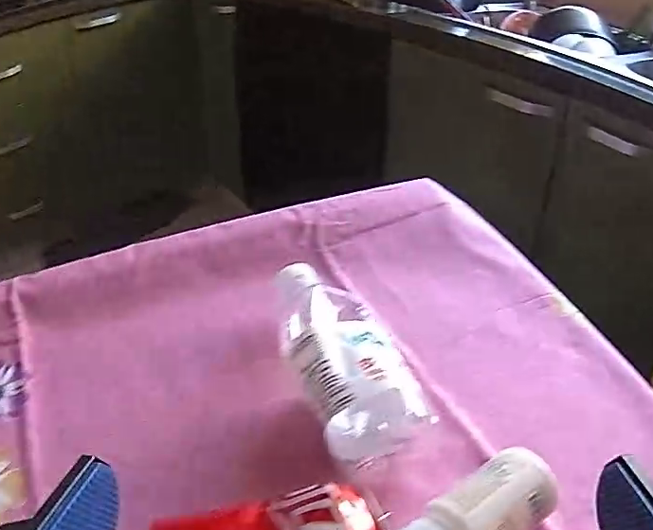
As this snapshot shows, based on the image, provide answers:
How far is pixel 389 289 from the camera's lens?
0.482 meters

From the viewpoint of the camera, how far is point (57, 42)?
147.7cm

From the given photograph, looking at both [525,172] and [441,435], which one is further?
[525,172]

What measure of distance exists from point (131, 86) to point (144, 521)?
5.356ft

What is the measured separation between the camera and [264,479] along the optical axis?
331 millimetres

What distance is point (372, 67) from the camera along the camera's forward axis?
3.777 ft

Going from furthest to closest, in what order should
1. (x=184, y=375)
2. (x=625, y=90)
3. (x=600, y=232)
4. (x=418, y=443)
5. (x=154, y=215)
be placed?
1. (x=154, y=215)
2. (x=600, y=232)
3. (x=625, y=90)
4. (x=184, y=375)
5. (x=418, y=443)

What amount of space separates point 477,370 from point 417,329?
59 millimetres

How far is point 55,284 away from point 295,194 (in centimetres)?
117.0

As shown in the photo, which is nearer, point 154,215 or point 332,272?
point 332,272

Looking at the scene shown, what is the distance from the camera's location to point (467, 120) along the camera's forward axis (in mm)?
1008

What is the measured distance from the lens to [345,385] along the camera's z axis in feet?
1.047

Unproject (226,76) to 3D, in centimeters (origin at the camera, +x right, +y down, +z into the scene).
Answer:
(-29.8, -56.4, 166.0)

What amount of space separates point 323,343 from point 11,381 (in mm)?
244

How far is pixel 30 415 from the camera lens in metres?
0.365

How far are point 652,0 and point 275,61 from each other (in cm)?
91.9

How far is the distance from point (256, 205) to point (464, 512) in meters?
1.597

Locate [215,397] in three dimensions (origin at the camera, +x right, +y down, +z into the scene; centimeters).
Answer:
(-7.6, 8.9, 38.4)

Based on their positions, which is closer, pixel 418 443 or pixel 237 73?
pixel 418 443

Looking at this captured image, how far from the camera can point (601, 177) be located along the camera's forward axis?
0.822 m

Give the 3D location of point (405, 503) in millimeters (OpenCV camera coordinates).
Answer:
(45, 139, 317)

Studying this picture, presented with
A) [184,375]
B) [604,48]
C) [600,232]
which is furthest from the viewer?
[604,48]

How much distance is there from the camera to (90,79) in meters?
1.595
